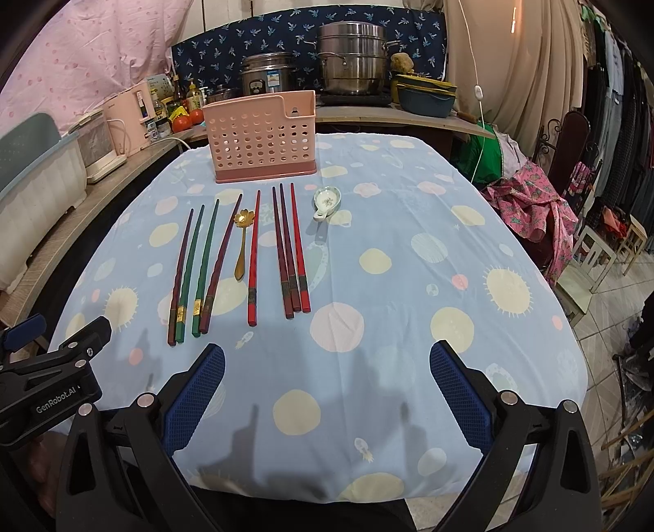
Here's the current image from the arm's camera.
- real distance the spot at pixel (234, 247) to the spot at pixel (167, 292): 95 mm
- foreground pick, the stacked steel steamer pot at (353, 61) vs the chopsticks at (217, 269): the chopsticks
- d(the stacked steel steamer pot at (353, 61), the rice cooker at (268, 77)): 349 mm
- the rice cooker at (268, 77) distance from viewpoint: 776 mm
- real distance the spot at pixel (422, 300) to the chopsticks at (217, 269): 214 mm
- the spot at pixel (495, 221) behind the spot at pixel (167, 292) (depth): 81 mm
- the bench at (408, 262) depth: 260 mm
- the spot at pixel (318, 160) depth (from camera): 458 mm
